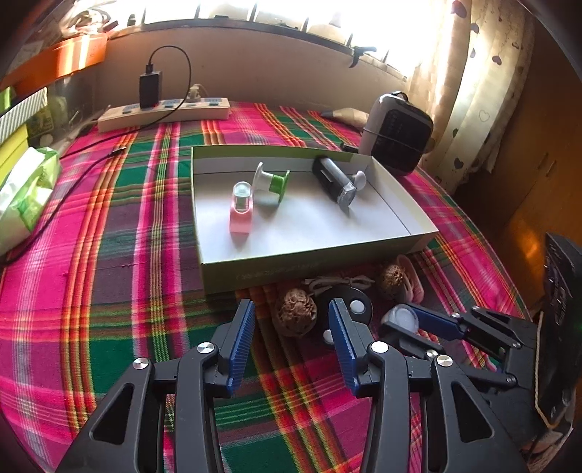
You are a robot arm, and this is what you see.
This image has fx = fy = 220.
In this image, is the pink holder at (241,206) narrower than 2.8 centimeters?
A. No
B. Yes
B. Yes
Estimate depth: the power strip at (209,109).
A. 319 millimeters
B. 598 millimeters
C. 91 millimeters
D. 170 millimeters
A. 319 millimeters
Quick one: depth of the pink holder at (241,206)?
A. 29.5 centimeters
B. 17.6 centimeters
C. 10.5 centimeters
B. 17.6 centimeters
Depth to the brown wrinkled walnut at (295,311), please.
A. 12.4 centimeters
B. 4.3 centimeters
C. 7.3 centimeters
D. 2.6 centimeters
A. 12.4 centimeters
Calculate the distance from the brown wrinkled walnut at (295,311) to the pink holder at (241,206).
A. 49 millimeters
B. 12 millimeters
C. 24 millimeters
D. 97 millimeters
D. 97 millimeters
